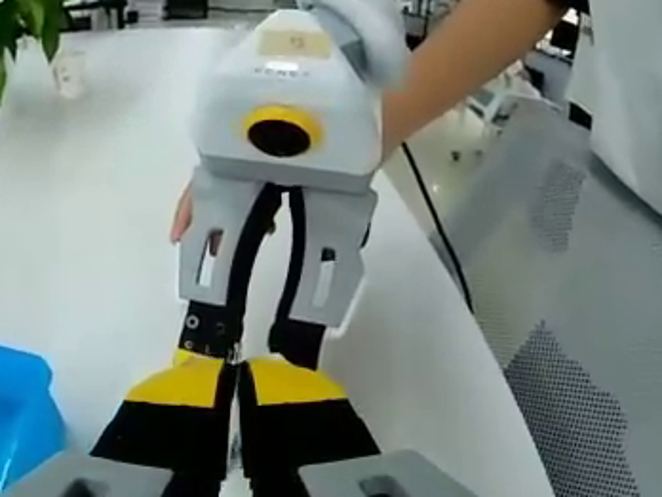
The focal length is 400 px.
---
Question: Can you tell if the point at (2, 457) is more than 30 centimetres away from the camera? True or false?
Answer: False.

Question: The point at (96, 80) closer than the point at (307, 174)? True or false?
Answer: False.

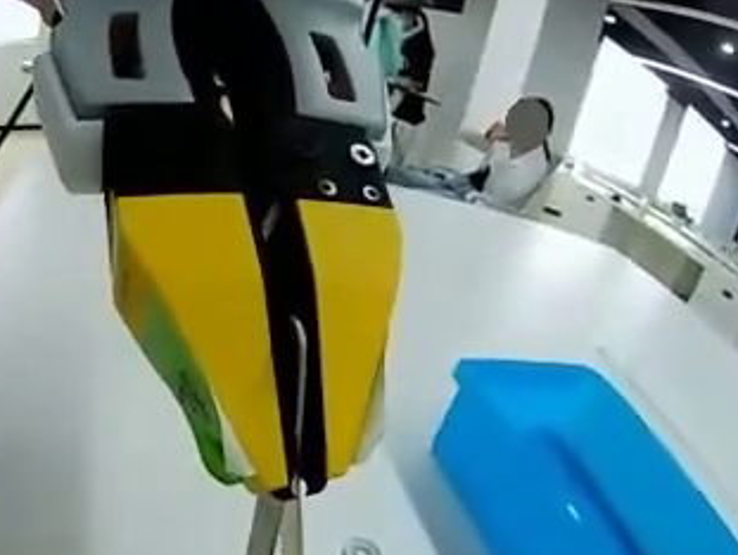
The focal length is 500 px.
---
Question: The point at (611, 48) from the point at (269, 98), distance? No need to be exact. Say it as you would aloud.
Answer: Five hundred forty-eight centimetres.

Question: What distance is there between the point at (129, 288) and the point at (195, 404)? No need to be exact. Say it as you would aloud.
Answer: Two centimetres.

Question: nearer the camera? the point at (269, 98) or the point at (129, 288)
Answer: The point at (129, 288).

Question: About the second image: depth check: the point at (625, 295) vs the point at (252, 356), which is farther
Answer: The point at (625, 295).

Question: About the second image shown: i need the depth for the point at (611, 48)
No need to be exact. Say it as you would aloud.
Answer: Four hundred thirty-two centimetres.

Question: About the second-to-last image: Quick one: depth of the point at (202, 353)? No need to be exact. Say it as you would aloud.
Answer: Sixteen centimetres.

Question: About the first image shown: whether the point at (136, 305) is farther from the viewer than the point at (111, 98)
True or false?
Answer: False.

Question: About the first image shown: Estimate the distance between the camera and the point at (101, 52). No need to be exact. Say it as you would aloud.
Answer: Ninety-four centimetres.

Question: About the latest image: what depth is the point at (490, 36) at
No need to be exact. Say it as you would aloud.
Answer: Three hundred ninety-six centimetres.

